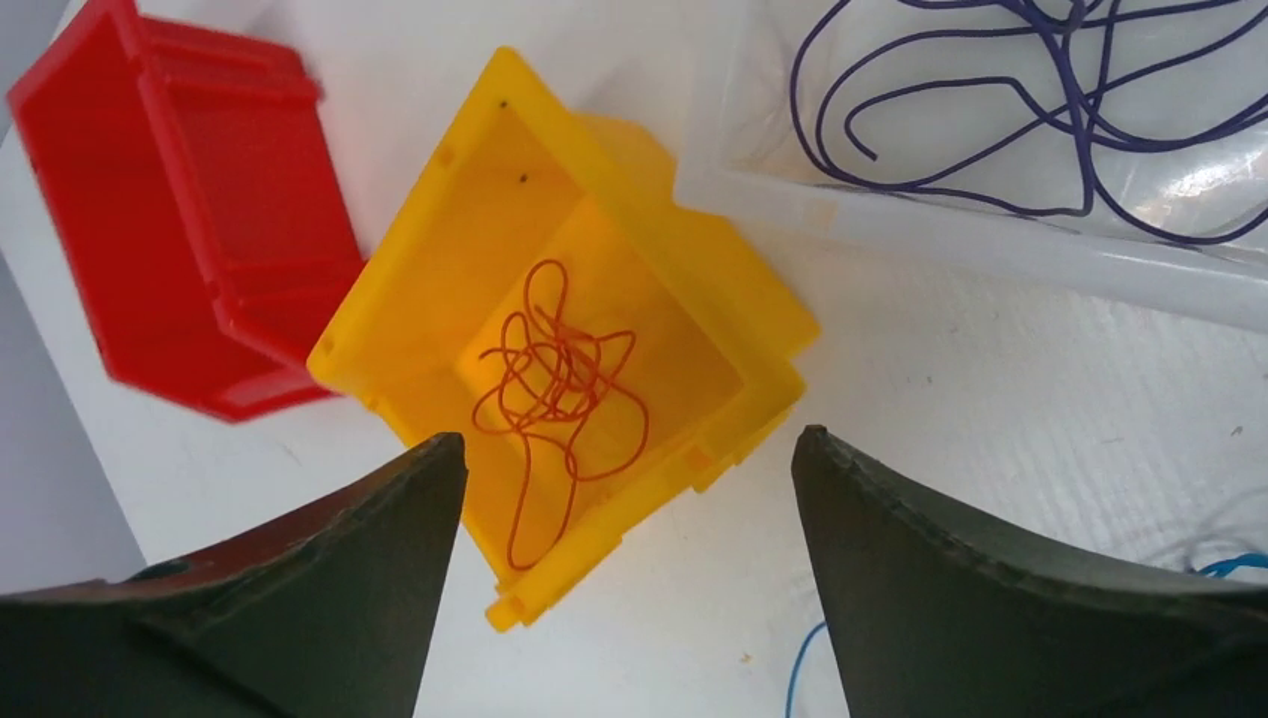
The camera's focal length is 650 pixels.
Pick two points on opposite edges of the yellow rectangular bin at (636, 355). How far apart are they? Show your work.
True size ≈ 11.7 cm
Opposite edges: (409, 197), (673, 494)
Size in pixels = √((673 − 409)² + (494 − 197)²) = 397 px
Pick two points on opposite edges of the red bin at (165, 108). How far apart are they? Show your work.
True size ≈ 13.1 cm
Opposite edges: (61, 240), (329, 162)
Size in pixels = √((329 − 61)² + (240 − 162)²) = 279 px
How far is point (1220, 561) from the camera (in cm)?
18.1
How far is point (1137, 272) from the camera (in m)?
0.115
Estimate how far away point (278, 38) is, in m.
0.320
